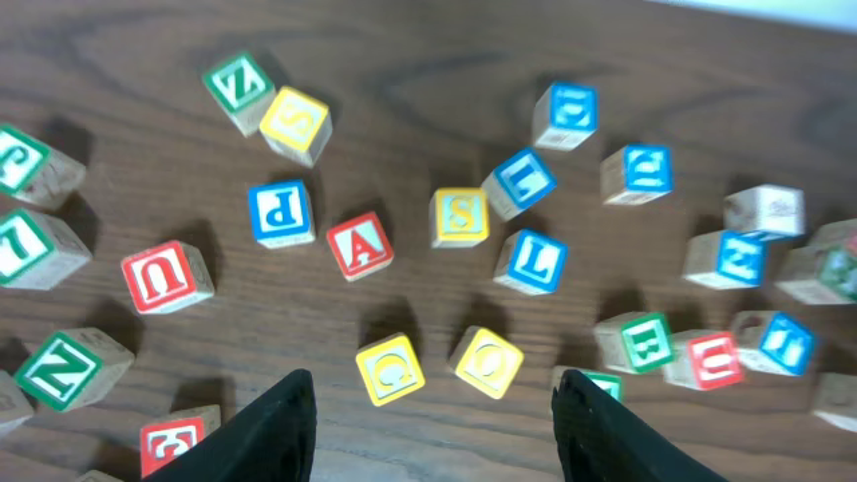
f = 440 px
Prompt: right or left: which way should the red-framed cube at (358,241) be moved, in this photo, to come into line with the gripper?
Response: right

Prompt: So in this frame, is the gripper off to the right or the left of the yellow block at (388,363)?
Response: right

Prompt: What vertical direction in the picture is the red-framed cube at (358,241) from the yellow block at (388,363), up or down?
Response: up

